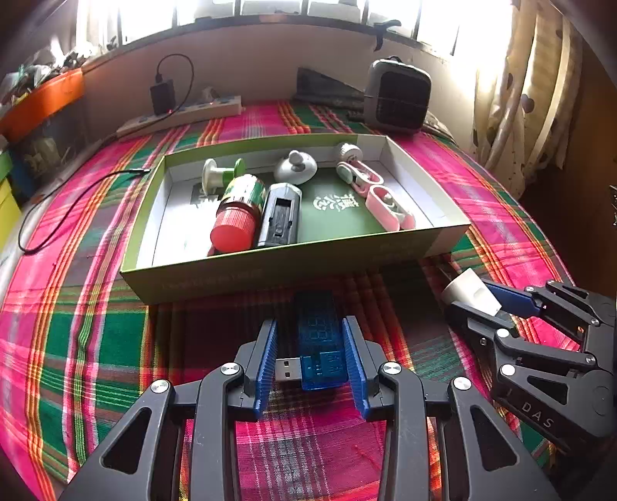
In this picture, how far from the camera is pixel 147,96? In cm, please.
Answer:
It's 33.9 centimetres away.
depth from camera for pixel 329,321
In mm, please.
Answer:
Somewhere near 120 millimetres.
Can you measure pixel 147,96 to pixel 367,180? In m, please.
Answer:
It's about 0.522 metres.
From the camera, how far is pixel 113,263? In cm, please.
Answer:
Around 14.5 centimetres.
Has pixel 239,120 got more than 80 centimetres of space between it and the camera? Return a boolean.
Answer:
False
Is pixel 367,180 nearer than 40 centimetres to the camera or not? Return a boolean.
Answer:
True
